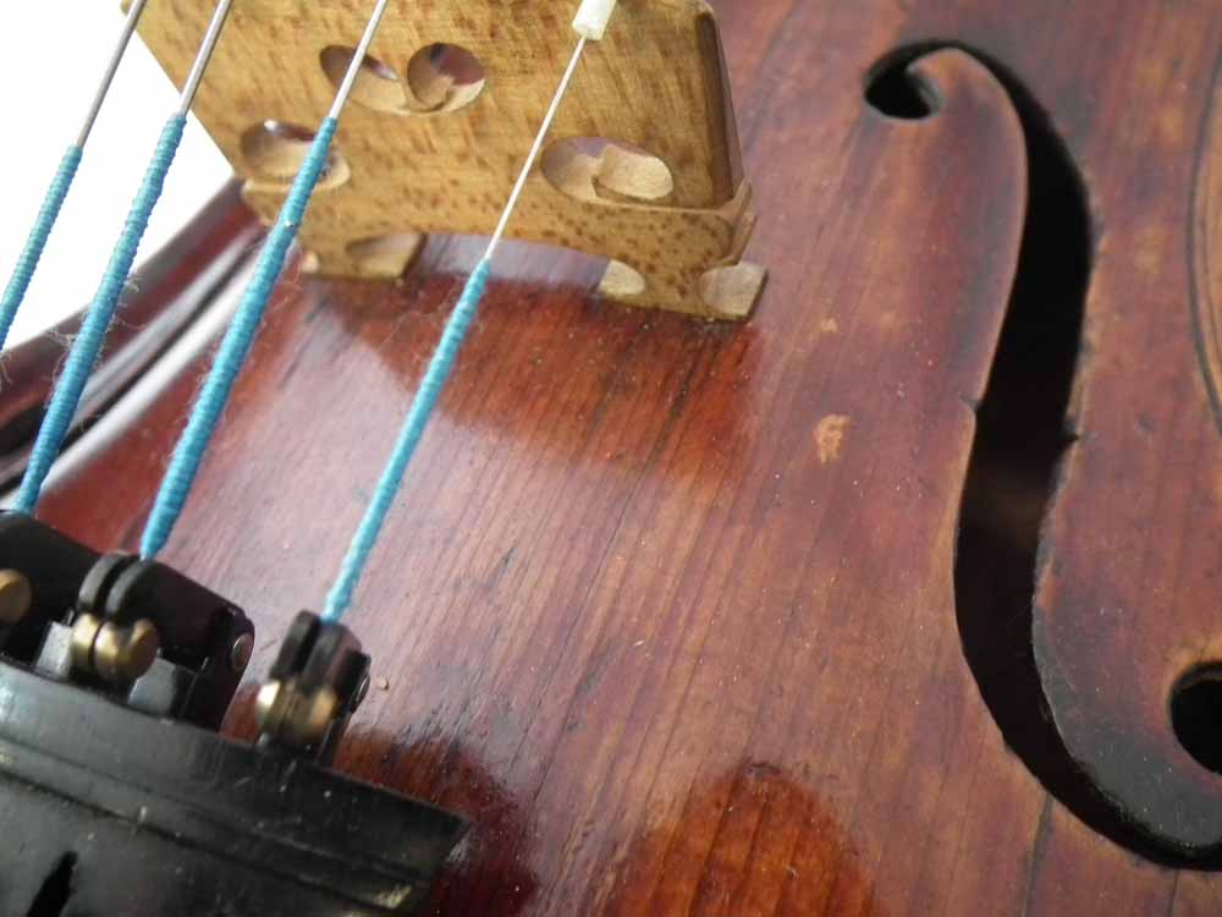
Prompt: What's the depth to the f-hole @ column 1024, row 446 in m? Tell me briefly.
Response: Around 0.169 m.

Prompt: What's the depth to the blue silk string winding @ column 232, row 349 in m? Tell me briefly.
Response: Around 0.138 m.

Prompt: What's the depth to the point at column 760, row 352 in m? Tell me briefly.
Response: Around 0.164 m.

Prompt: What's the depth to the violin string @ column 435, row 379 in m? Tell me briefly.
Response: Around 0.134 m.

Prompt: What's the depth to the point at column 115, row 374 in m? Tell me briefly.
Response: Around 0.182 m.

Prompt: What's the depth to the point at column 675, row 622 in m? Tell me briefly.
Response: Around 0.150 m.

